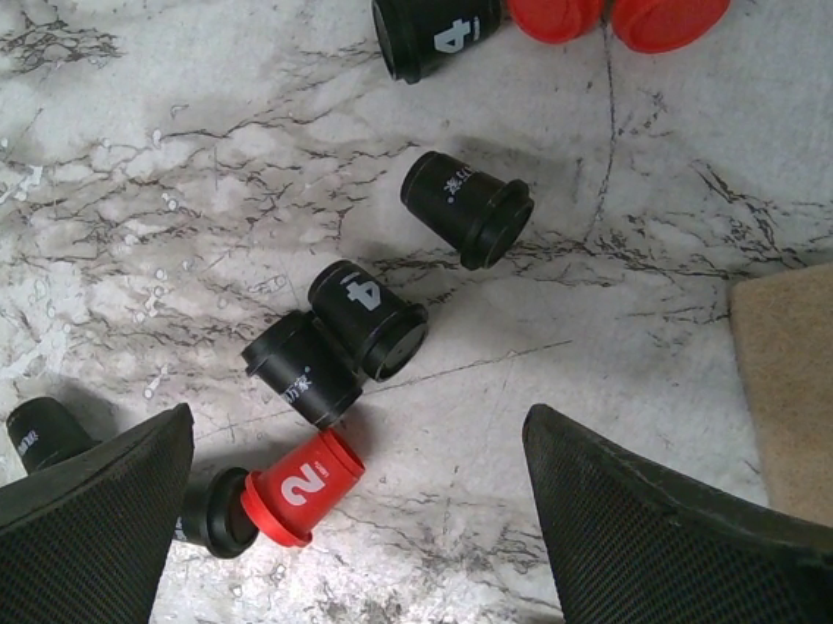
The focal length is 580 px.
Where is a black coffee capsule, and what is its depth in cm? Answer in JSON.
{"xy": [382, 328], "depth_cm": 20.5}
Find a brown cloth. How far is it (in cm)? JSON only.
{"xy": [782, 314], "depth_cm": 19.9}
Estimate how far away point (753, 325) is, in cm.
20.1
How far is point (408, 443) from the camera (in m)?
0.239
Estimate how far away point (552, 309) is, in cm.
22.6
